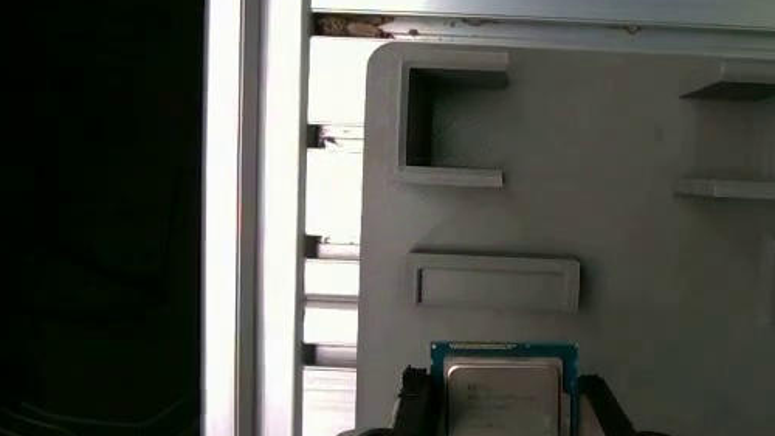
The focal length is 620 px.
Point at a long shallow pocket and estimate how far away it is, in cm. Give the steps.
Position in the image: (495, 281)
Endpoints: (407, 278), (578, 285)
Span in the image = sqrt((578 - 407)^2 + (285 - 278)^2) = 171 px
Real span: about 5.7 cm
Depth = focal length * real span / span in the image = 620 * 5.7 / 171 = 20.7 cm
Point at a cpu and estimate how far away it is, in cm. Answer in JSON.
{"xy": [504, 411], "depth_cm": 15.5}
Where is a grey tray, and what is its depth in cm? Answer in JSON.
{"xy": [682, 315], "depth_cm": 21.6}
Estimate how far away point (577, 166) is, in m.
0.213
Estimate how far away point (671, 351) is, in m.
0.217
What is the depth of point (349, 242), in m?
0.225
